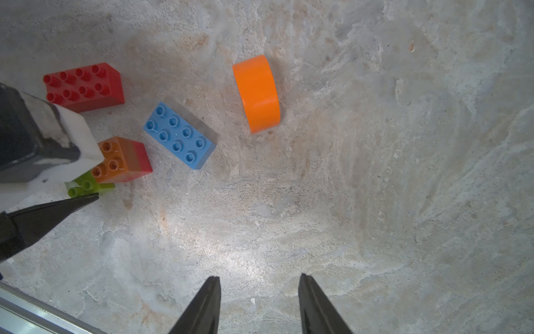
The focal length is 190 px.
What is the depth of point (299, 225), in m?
0.20
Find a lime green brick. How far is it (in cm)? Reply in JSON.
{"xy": [84, 186], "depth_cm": 18.8}
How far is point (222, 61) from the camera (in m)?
0.20
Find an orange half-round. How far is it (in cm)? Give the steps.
Position in the image: (253, 74)
Endpoints: (241, 98), (275, 88)
Apparent size = √((275 − 241)² + (98 − 88)²) = 35 px
Real size ≈ 3.2 cm
Distance from the camera = focal length × real size ÷ apparent size = 190 × 3.2 ÷ 35 = 17.4 cm
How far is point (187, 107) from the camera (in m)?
0.21
